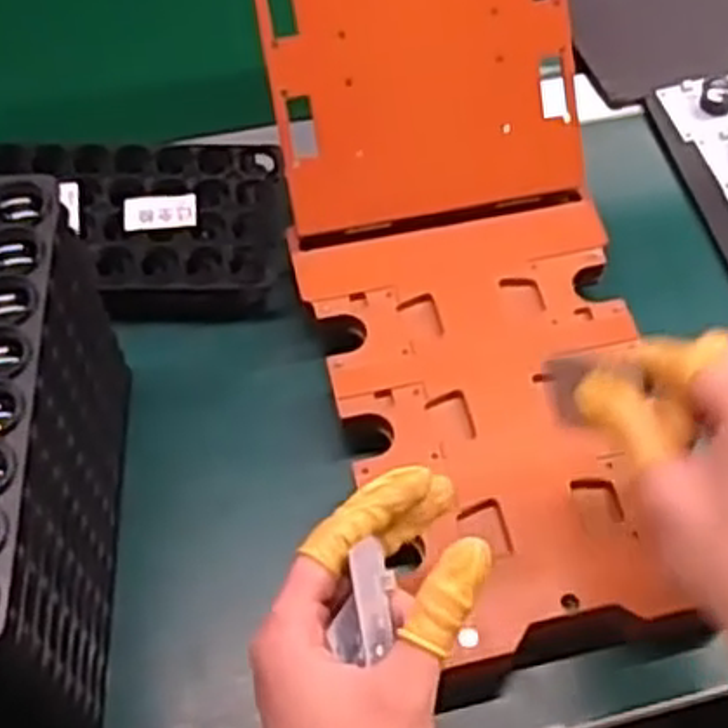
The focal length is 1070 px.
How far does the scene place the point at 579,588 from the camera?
47.9 centimetres

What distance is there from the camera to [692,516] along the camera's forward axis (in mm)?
405

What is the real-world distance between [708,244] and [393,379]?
217 millimetres

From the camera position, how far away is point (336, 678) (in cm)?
36.9

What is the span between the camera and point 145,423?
1.836ft

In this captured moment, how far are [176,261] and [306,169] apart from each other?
0.09 m

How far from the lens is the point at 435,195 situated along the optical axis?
569 mm

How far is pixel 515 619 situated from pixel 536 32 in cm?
29.4

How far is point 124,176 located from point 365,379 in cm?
18.8

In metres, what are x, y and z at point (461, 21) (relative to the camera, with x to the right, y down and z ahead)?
(0.050, -0.175, 0.540)

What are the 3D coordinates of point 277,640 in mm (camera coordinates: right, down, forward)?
(-30, 97, 381)

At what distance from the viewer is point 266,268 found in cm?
57.9

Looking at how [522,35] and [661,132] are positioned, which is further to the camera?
[661,132]

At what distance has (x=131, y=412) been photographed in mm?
561

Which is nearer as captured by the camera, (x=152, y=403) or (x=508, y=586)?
(x=508, y=586)

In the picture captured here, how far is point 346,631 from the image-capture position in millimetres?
393

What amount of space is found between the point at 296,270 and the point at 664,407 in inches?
8.53

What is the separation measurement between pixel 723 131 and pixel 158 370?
0.37 metres

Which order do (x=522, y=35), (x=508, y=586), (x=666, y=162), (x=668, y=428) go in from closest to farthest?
(x=668, y=428)
(x=508, y=586)
(x=522, y=35)
(x=666, y=162)

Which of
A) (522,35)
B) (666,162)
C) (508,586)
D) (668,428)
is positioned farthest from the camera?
(666,162)

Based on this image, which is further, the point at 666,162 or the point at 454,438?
the point at 666,162

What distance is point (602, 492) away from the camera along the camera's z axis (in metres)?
0.50

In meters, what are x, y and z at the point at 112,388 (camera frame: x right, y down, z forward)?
(-0.122, 0.012, 0.531)
